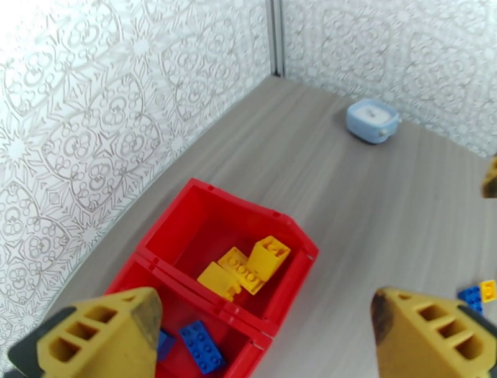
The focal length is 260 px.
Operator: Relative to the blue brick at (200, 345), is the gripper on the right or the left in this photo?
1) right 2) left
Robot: 1
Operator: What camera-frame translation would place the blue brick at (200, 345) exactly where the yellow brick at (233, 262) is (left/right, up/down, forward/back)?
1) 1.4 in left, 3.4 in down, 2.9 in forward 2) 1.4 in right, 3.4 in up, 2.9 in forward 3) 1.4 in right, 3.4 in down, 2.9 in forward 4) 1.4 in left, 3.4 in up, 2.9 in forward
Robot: 2
